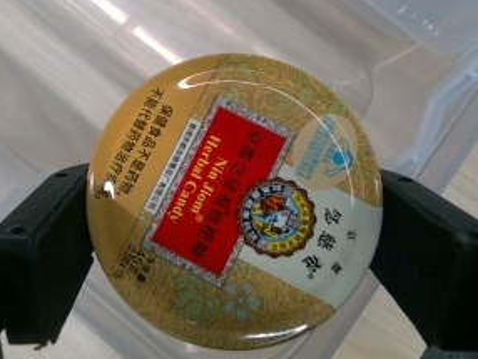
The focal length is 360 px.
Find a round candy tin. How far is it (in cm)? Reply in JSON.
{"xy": [236, 192], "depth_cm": 8.2}
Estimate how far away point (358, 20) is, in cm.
22.6
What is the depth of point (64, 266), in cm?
7.7
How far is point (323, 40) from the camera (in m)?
0.223
